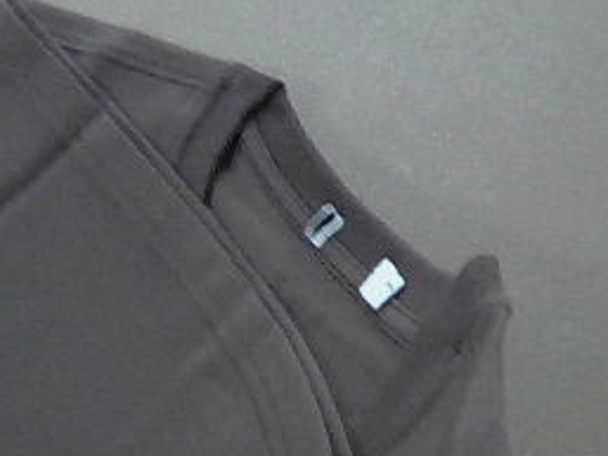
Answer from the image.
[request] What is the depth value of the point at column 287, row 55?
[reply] 413 mm
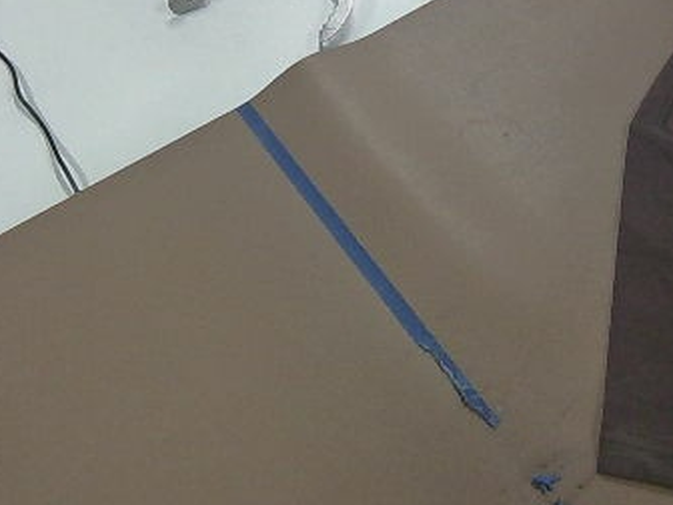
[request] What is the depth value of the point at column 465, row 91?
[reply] 589 mm
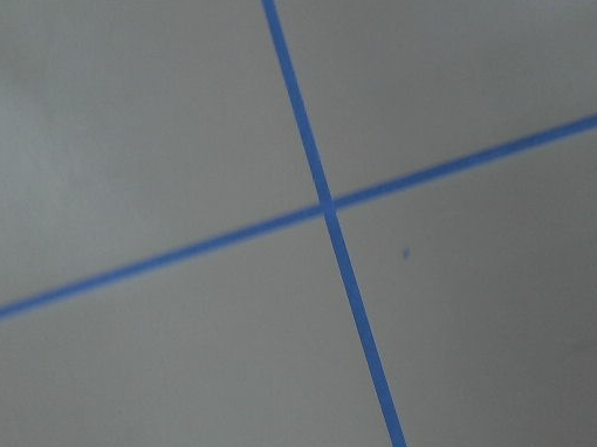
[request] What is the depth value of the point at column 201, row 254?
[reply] 445 mm
